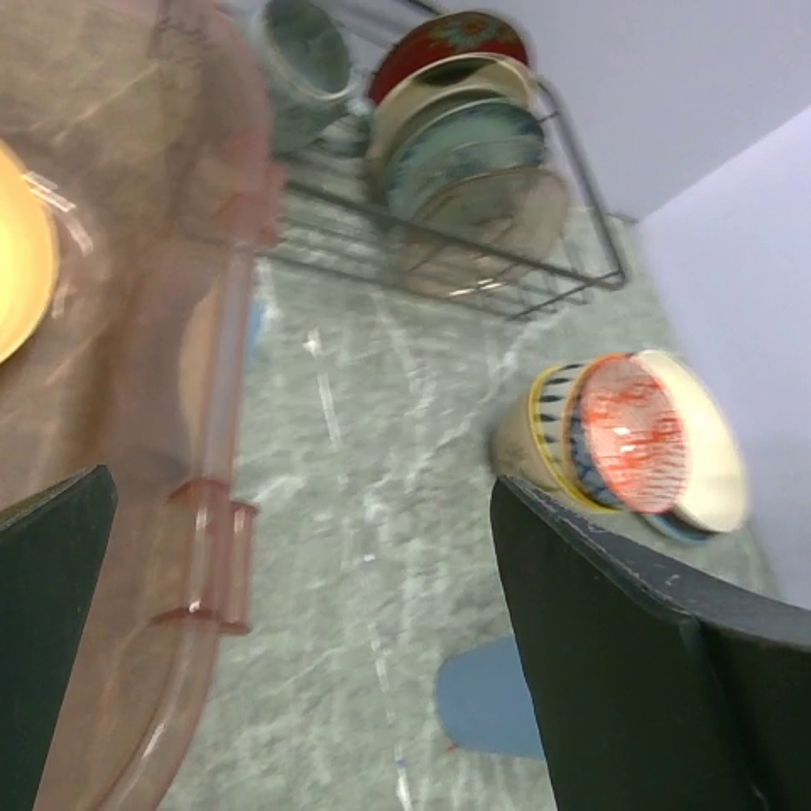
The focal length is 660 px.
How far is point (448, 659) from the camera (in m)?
0.447
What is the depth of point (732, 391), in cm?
85.5
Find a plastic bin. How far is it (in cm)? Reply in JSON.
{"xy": [130, 102], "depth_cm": 49.2}
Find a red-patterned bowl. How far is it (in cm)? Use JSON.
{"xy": [465, 32], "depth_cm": 54.0}
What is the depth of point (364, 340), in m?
0.530
